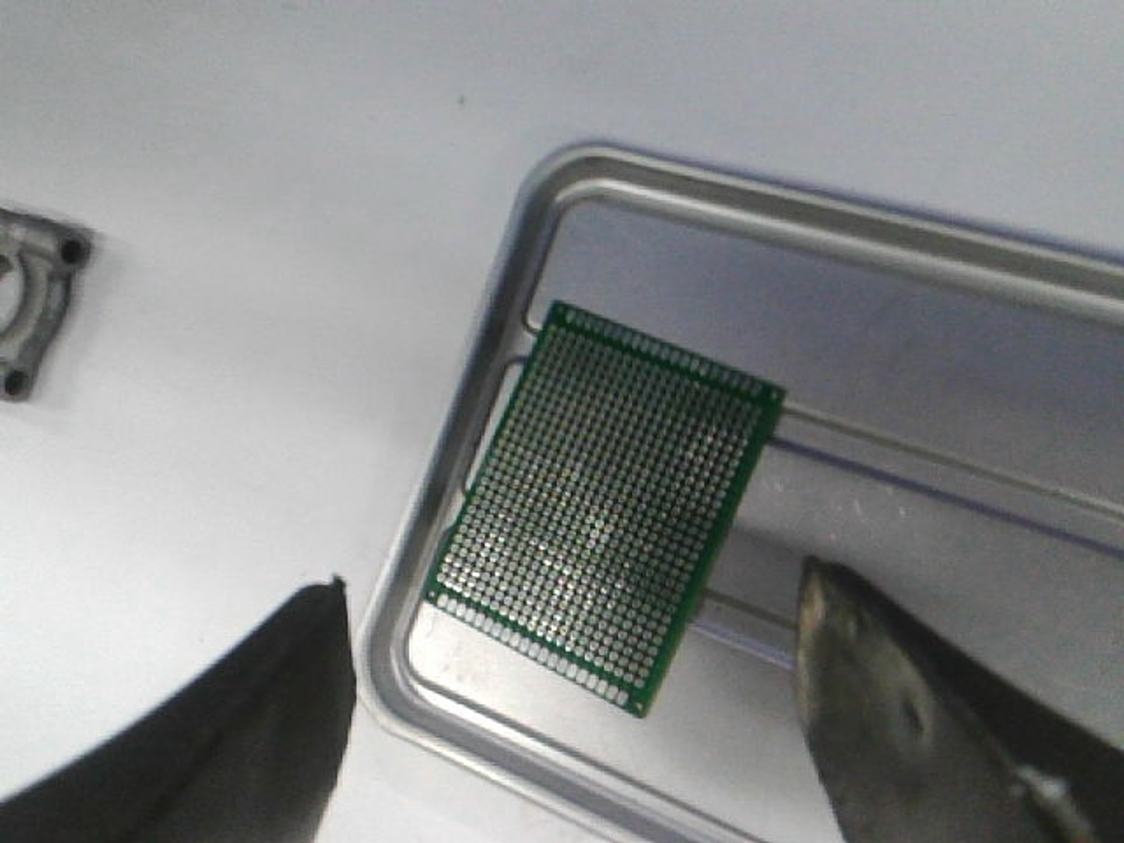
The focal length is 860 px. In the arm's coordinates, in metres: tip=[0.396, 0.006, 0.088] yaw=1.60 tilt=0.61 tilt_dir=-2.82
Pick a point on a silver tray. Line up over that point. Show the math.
Silver tray: at (942, 457)
Spot straight below the gripper: (650, 622)
Gap right in the image: about 0.065 m
Gap up in the image: about 0.033 m
Image right, in the arm's axes = (cos(yaw), sin(yaw)) = (cos(1.60), sin(1.60)) = (-0.029, 1.000)
Image up, in the arm's axes = (-sin(yaw), cos(yaw)) = (-1.000, -0.029)
Move = gap right * image right + gap up * image up = 0.065 * (-0.029, 1.000) + 0.033 * (-1.000, -0.029) = (-0.035, 0.064) m
New position = tip + move = (0.396, 0.006) + (-0.035, 0.064) = (0.361, 0.070) m
Length of the move = sqrt((-0.035)^2 + 0.064^2) = 0.073 m
Lined up before the move (within 0.02 m)? 0.073 >= 0.02, so no
